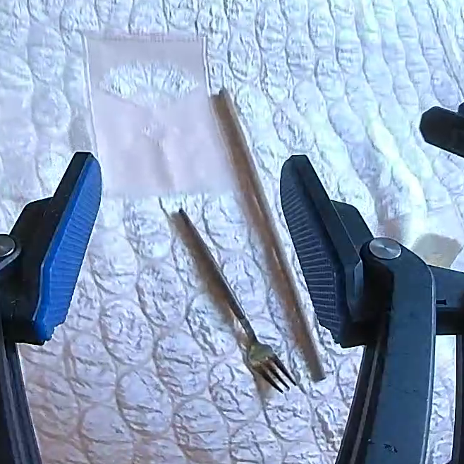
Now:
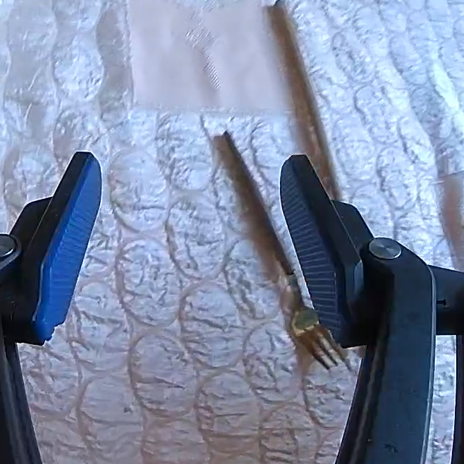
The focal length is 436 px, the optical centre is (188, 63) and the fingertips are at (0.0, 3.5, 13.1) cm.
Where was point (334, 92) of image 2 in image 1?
[275, 163]
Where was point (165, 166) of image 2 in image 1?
[133, 241]
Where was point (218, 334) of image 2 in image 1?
[186, 369]
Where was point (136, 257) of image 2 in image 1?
[115, 313]
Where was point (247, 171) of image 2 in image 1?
[200, 239]
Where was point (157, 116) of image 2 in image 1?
[123, 201]
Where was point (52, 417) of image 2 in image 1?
[60, 440]
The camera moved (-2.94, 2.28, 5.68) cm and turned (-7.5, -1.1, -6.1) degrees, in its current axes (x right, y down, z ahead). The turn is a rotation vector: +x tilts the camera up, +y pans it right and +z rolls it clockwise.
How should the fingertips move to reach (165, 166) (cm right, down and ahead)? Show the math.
Same point in image 1: (133, 241)
Lens distortion: too large to triangulate
Depth: about 22.6 cm
Right of the camera = (x - centre x) * depth / focal length = (165 - 188) * 22.6 / 436 = -1.2 cm
Down from the camera = (y - centre y) * depth / focal length = (166 - 63) * 22.6 / 436 = 5.3 cm
From the fingertips = (right, down, depth) - fingertips = (-1.2, 5.3, 22.6) - (0.0, 3.5, 13.1) = (-1.2, 1.8, 9.5) cm
Between the fingers? no
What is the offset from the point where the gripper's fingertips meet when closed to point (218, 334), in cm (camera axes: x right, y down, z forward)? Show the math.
Same point in image 1: (186, 369)
Lens distortion: too large to triangulate
Depth: about 18.1 cm
Right of the camera: about 1.5 cm
Down from the camera: about 13.1 cm
From the fingertips = (right, down, depth) - fingertips = (1.5, 13.1, 18.1) - (0.0, 3.5, 13.1) = (1.5, 9.6, 5.0) cm
Between the fingers? no
